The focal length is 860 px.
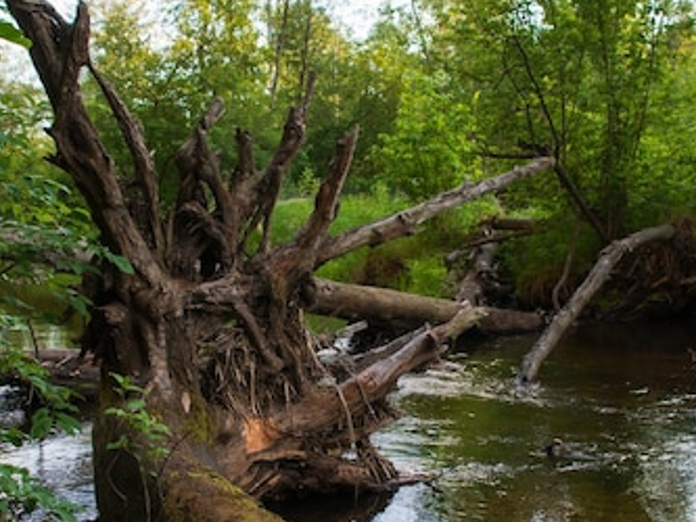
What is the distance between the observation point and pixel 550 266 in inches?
680

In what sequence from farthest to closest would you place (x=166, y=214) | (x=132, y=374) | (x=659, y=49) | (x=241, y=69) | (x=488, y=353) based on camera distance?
(x=241, y=69) → (x=659, y=49) → (x=488, y=353) → (x=166, y=214) → (x=132, y=374)

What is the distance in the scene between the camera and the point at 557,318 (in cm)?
1039

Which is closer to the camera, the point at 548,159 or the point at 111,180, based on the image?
the point at 111,180

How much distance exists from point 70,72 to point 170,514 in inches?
97.6

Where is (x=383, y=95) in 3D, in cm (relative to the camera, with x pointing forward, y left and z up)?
(3316, -138, 637)

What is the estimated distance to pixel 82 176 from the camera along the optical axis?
4.90 m

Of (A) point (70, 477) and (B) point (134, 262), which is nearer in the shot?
(B) point (134, 262)

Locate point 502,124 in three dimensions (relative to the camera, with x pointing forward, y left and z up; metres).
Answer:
(17.08, -3.07, 2.71)

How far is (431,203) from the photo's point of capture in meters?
8.16

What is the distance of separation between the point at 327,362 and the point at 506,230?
12.3 metres

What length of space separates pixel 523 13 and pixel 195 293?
11.8 metres

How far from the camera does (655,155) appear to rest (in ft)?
51.0

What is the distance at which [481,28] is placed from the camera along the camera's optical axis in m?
15.6

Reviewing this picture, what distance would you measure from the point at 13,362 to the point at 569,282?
569 inches

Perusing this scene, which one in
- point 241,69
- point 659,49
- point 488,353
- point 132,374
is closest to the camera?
point 132,374

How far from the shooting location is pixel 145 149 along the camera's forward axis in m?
5.26

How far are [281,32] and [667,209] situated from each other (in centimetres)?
1820

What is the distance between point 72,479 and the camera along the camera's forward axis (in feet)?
20.7

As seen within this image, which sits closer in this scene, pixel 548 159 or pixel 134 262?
pixel 134 262

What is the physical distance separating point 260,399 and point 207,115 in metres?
1.93

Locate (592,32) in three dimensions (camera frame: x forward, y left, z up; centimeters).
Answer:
(1497, -426, 398)

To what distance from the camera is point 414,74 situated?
19.5 meters
